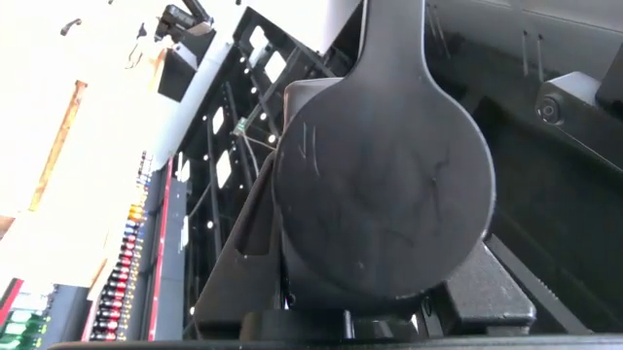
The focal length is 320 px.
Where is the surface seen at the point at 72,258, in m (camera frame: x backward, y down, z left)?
(-0.735, 0.201, 0.562)

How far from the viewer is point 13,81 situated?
0.509 metres

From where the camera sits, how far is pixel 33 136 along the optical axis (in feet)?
1.892

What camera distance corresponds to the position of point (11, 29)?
472 mm

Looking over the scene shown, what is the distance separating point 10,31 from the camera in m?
0.473

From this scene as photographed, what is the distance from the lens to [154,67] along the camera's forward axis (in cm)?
134.3

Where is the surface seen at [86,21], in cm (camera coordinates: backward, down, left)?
(-65.0, -31.4, 46.7)

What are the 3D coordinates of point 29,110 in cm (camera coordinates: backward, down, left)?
(-54.9, -11.0, 49.4)

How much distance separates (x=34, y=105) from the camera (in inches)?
21.63

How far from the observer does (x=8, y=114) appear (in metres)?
0.530

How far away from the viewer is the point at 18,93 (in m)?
0.523

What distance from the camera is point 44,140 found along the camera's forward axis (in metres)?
0.593
